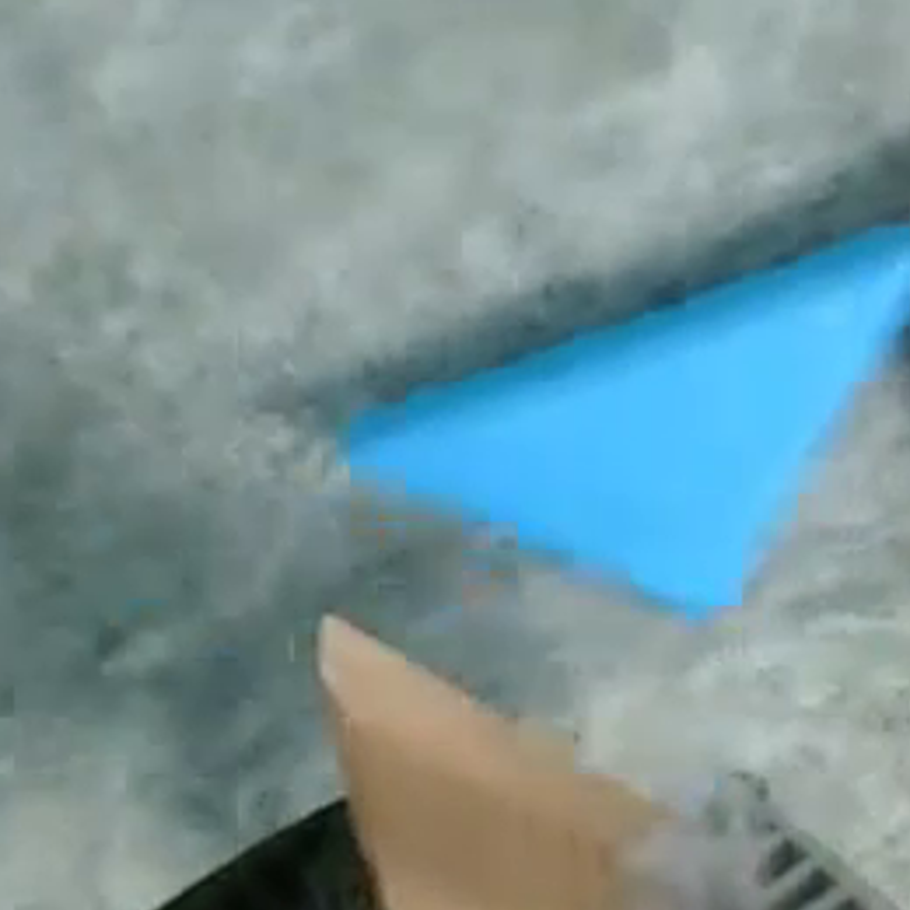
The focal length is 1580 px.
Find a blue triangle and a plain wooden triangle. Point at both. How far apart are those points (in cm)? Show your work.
Blue triangle: pixel (645, 449), depth ≈ 12.0 cm
Plain wooden triangle: pixel (498, 848), depth ≈ 11.7 cm
Offset in the image plane ≈ 3.2 cm
Depth offset = 12.0 − 11.7 = 0.3 cm
Straight-line distance = √(offset in the image plane² + depth offset²) = √(3.2² + 0.3²) = 3.2 cm
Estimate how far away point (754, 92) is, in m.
0.116
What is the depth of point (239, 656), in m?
0.141
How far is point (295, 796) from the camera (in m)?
0.149
